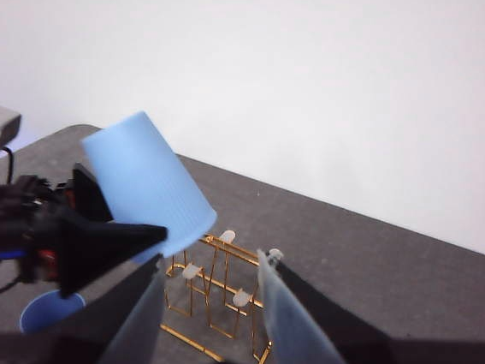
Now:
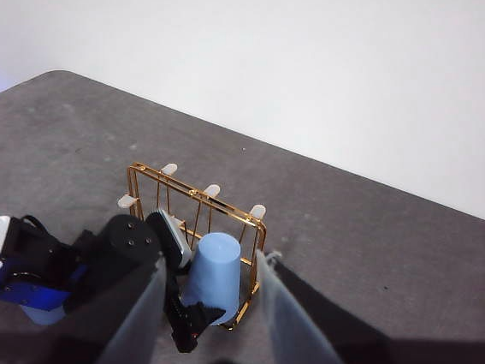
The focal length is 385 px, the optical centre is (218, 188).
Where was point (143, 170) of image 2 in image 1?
hidden
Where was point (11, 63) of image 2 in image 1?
[36, 119]
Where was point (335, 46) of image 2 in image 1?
[343, 96]
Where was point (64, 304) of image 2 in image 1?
hidden
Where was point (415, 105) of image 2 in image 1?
[425, 149]
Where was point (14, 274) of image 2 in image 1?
moved
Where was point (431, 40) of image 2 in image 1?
[436, 87]
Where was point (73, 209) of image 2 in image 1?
hidden
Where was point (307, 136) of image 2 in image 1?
[320, 181]
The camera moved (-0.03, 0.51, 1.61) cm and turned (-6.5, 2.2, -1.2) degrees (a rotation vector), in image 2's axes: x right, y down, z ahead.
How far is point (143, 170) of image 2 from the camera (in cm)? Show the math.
Match in image 1: hidden, so can't triangulate
Depth ~ 56.7 cm
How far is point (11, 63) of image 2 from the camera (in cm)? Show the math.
Match in image 1: (36, 119)
Lens distortion: small
Without the rotation = (36, 119) rotated by (6.5, -2.2, 1.2) degrees = (14, 67)
Disparity in y = 67 - 63 = 4 px, too small to triangulate
Depth ~ 118.3 cm
